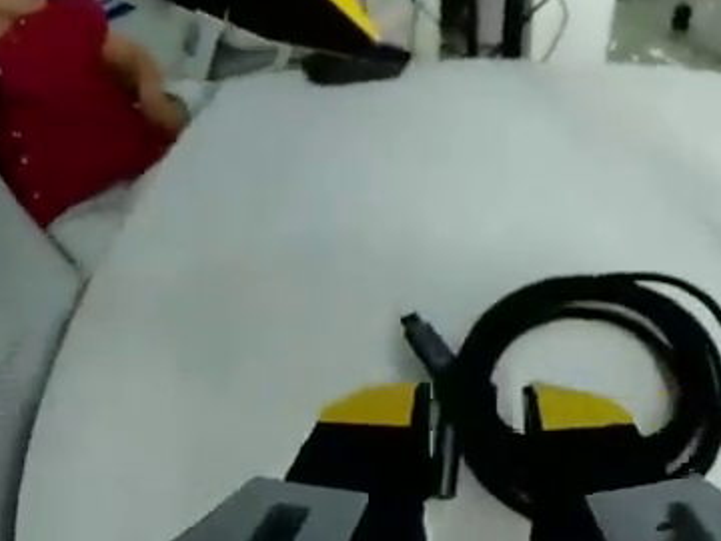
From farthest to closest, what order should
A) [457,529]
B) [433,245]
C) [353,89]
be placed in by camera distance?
1. [353,89]
2. [433,245]
3. [457,529]

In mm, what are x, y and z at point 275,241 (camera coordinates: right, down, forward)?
(-43, -13, 211)

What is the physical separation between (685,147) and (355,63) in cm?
28.6

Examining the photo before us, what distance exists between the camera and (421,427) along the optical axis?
3.51 inches

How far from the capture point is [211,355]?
16.6 cm

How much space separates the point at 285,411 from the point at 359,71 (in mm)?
303

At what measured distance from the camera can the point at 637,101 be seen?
29.3 centimetres

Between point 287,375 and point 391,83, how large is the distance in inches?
11.12

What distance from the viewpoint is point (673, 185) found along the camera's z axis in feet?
0.672

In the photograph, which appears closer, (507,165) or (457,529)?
(457,529)

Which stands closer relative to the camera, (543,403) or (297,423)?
(543,403)

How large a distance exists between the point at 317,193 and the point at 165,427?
0.149 metres

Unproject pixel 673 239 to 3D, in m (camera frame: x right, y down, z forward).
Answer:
(0.157, -0.011, 0.174)

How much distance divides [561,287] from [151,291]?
188 mm

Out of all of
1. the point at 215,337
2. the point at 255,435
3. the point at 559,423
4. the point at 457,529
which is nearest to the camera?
the point at 559,423

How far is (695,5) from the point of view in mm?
2609

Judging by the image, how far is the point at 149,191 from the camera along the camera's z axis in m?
0.261

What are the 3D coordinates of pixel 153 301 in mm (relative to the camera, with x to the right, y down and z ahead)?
(-102, 18, 190)

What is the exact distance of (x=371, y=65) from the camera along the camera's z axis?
346 mm

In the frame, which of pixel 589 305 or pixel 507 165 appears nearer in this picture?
pixel 589 305

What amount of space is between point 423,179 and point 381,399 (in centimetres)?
16.1

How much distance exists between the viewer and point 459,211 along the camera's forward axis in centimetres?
21.2

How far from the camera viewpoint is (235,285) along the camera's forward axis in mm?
193
